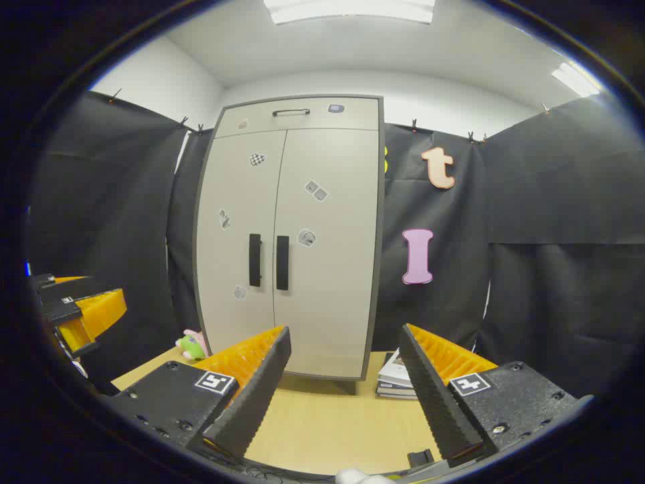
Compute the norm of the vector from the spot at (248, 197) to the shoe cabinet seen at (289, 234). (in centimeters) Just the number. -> 16.1
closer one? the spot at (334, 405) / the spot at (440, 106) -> spot at (334, 405)
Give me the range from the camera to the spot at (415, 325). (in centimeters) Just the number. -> 99.6
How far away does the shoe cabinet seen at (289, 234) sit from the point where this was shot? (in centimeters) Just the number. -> 52.7
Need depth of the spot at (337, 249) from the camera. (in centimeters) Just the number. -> 51.4
